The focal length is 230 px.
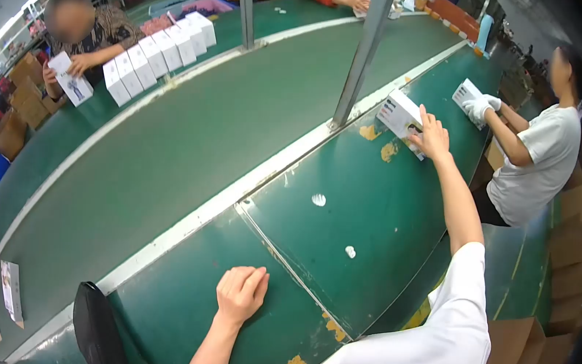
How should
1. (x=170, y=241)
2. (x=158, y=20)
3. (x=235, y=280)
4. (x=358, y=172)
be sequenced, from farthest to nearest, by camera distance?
1. (x=158, y=20)
2. (x=358, y=172)
3. (x=170, y=241)
4. (x=235, y=280)

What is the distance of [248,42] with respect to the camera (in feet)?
2.23

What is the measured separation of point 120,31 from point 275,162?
2.958 feet

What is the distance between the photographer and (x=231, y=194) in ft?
1.60

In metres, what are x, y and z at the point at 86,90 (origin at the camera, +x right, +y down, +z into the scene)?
(-0.822, -0.383, 0.571)

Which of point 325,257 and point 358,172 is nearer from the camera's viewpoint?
point 325,257

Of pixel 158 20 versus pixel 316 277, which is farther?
pixel 158 20

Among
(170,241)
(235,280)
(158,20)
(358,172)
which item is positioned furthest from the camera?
(158,20)

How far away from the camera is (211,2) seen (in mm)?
1719

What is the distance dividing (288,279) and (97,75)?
1054 millimetres

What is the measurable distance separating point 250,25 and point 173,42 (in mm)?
268

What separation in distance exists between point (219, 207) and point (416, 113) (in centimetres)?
56.4

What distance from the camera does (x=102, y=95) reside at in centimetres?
60.9

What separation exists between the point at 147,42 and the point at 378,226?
0.95 meters

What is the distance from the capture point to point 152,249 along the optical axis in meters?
0.42

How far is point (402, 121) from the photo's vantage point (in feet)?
1.86

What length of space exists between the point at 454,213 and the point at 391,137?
0.32 metres

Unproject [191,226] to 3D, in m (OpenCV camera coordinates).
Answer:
(-0.217, 0.098, 0.452)

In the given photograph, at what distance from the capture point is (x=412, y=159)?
0.59 meters

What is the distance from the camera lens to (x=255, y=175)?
513mm

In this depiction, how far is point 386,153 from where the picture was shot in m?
0.58

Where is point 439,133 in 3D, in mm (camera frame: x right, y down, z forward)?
(385, -124, 480)
